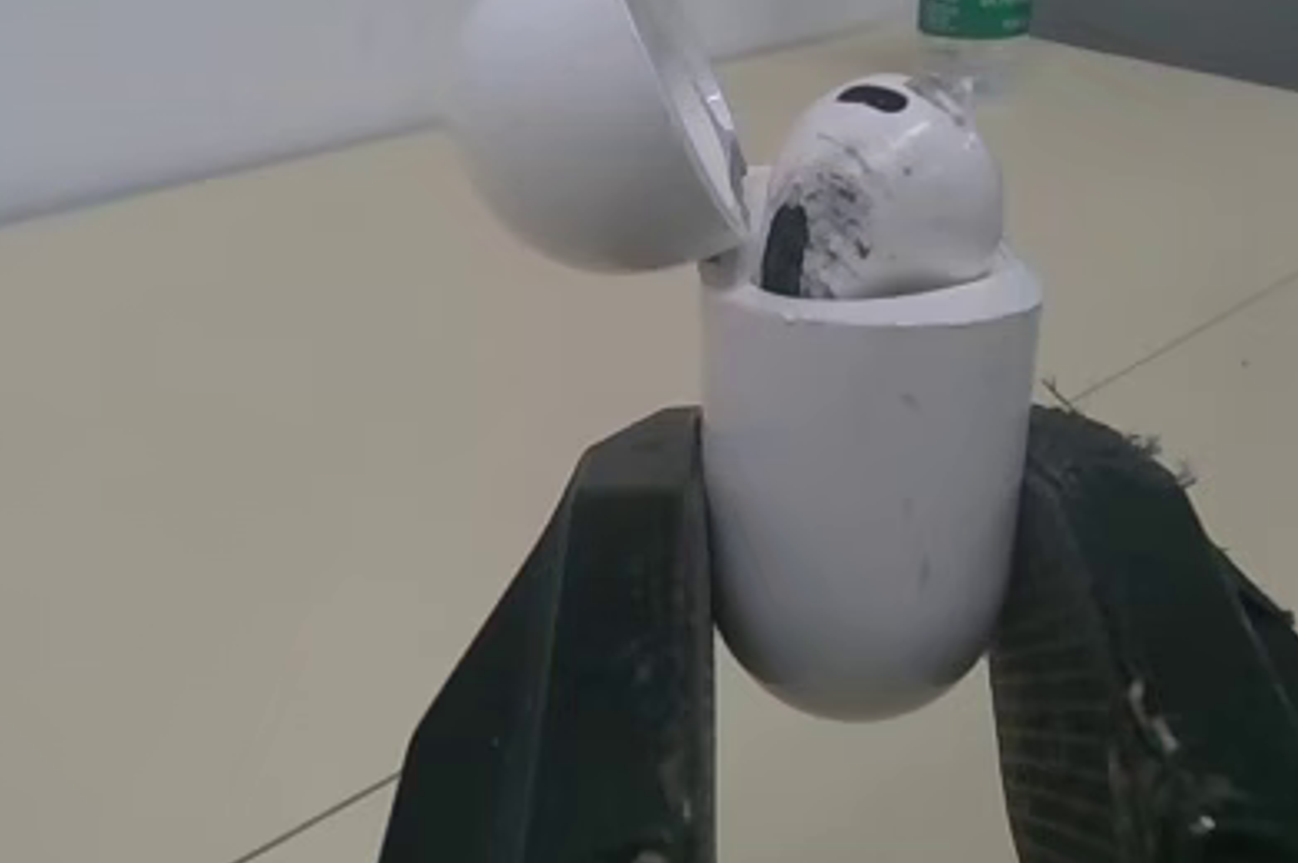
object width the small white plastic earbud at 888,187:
14 mm
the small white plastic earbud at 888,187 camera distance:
74 mm
